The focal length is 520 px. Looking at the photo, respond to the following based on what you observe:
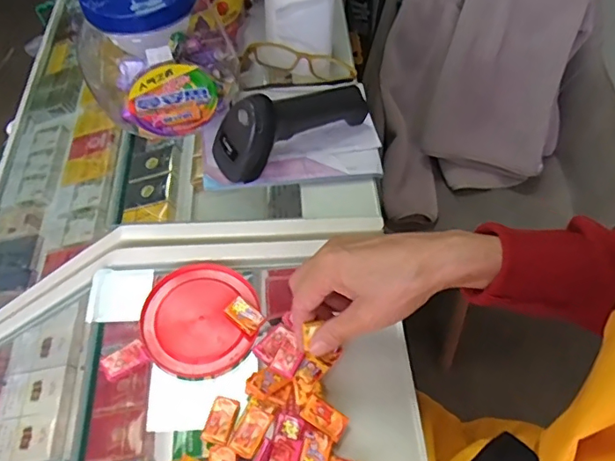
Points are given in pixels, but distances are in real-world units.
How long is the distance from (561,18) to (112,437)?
39.76 inches

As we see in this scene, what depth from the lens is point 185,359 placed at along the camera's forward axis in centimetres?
43.5

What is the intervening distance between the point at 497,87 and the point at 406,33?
211mm

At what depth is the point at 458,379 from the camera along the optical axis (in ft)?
4.320

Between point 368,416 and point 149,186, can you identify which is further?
point 149,186

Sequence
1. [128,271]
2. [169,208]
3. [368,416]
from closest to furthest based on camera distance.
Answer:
1. [368,416]
2. [128,271]
3. [169,208]

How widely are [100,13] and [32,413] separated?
47.0 centimetres

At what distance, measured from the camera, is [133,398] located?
0.598m

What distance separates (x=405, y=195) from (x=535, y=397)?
649 millimetres

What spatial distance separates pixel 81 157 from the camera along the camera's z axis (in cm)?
85.2

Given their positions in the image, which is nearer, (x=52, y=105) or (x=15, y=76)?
(x=52, y=105)

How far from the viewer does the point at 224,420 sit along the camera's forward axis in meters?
0.405

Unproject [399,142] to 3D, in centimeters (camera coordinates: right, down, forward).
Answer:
(18.6, -18.0, 106.0)

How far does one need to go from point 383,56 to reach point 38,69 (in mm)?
678

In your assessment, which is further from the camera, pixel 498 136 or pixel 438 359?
pixel 438 359

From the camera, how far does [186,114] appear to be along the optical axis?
51.9cm

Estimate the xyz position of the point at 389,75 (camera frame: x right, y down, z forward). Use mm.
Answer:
(164, -311, 1041)

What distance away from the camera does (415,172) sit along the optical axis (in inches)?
42.49

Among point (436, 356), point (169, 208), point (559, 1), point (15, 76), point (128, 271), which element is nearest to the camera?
point (128, 271)

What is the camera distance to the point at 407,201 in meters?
1.036

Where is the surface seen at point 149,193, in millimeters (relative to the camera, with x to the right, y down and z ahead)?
(-238, -56, 782)

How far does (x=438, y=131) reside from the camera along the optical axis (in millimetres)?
1072

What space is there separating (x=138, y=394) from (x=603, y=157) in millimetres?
954
